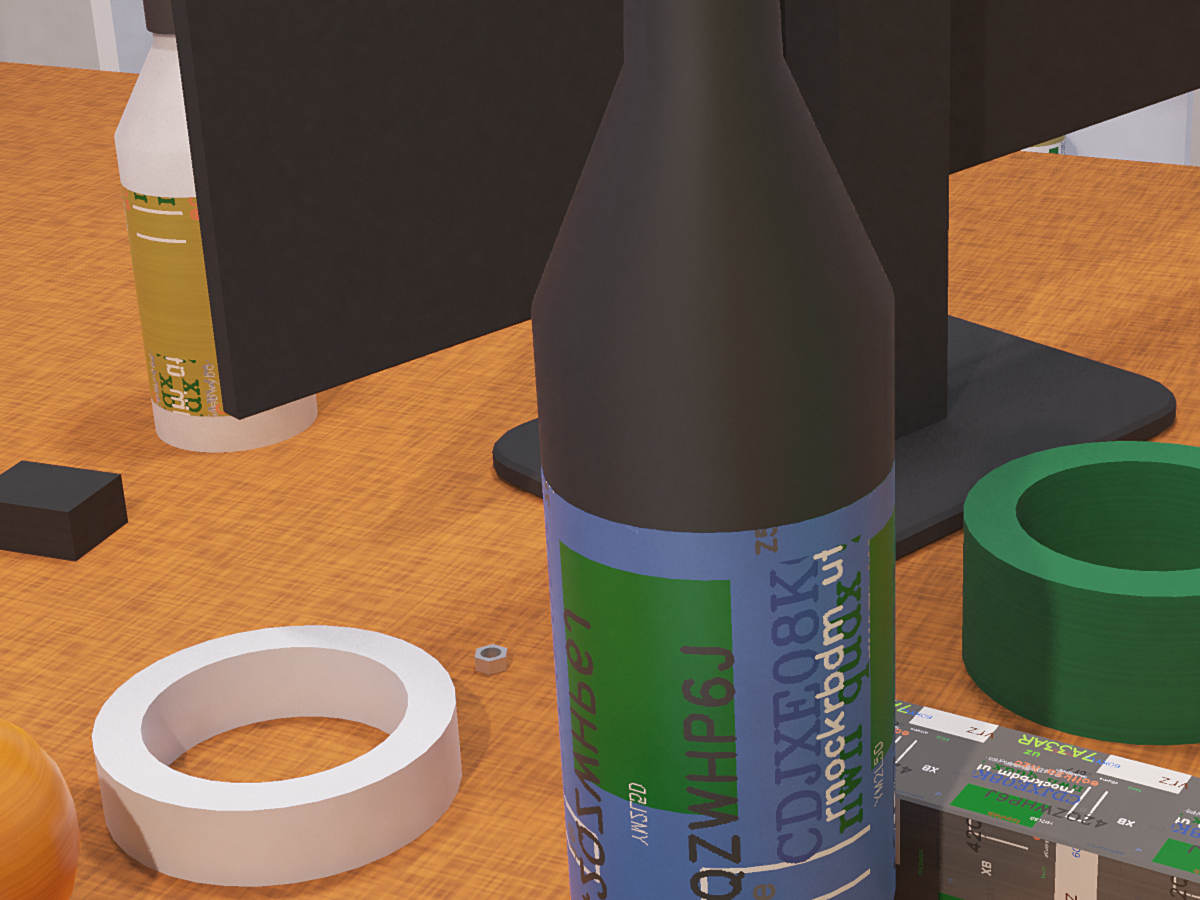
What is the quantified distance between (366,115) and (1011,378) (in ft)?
1.038

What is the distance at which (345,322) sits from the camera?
70.4 cm

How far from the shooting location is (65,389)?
96.4cm

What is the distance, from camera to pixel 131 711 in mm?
669

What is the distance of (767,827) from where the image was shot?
1.633ft

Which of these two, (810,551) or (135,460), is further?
(135,460)

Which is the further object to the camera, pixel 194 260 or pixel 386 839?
pixel 194 260

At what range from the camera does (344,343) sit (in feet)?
2.315

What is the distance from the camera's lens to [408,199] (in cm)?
70.6

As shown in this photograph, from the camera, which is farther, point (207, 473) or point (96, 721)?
point (207, 473)

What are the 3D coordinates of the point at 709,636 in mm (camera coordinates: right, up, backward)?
(22, -38, -478)

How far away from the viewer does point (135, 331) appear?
1.023 metres

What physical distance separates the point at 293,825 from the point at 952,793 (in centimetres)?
17.5

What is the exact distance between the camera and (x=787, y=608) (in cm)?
47.8

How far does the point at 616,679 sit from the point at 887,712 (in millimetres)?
64

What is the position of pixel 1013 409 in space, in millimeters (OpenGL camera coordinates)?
(154, 15, -869)

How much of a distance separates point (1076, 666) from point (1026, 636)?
0.68 inches
